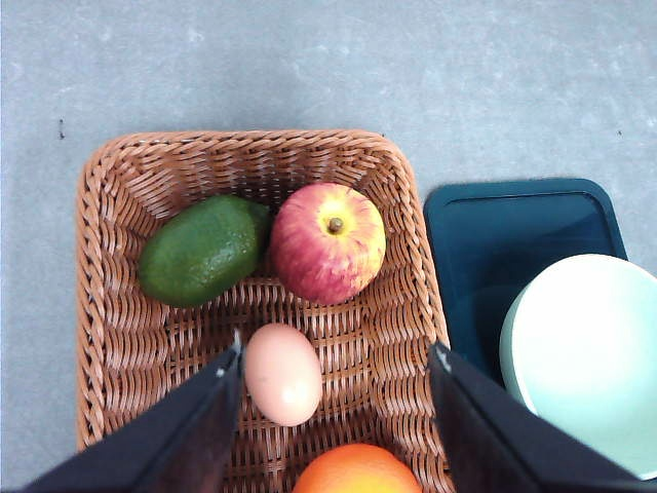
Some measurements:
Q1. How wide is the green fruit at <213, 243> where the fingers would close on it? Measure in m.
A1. Best guess: 0.051 m.

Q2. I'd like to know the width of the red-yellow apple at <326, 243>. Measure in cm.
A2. Somewhere near 6.6 cm.

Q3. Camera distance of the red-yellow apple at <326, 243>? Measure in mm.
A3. Looks like 259 mm.

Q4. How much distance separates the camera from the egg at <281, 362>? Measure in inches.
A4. Depth: 10.5 in.

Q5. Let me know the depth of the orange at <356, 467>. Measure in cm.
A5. 24.6 cm from the camera.

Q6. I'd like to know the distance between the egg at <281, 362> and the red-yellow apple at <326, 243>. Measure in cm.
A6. That's roughly 7.2 cm.

